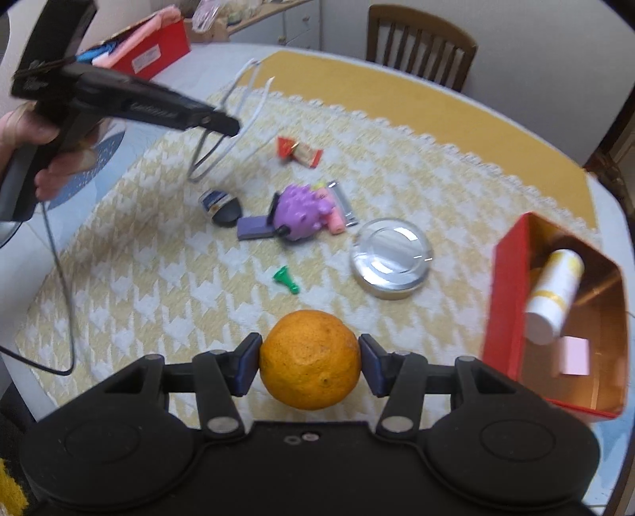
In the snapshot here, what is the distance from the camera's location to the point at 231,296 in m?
0.261

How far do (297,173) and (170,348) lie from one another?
0.755 feet

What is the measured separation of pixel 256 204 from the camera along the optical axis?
1.006 ft

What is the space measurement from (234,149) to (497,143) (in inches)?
15.38

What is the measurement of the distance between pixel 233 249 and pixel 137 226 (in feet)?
0.423

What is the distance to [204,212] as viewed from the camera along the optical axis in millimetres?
304

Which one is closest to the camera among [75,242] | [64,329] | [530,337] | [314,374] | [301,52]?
[314,374]

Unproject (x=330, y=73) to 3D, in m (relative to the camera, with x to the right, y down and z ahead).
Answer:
(0.033, -0.348, 0.436)

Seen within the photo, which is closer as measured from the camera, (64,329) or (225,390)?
(225,390)

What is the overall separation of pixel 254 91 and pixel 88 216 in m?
0.318

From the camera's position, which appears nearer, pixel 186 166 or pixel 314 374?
pixel 314 374

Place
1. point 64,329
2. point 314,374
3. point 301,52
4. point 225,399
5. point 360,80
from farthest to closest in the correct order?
point 301,52, point 360,80, point 64,329, point 314,374, point 225,399

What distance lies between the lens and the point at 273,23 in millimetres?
654

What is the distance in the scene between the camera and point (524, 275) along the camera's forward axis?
0.200 meters

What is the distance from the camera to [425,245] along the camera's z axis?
0.255 m

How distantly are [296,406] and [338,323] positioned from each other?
4.1 centimetres

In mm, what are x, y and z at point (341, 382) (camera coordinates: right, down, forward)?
(13, 46, 117)

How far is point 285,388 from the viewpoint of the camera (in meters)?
0.114

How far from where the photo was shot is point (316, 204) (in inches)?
10.18

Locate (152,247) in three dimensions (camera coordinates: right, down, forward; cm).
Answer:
(-17.2, -2.6, 28.5)

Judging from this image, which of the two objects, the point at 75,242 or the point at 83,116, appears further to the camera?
the point at 75,242

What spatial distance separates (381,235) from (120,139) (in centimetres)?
44.6

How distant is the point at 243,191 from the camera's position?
31.5cm
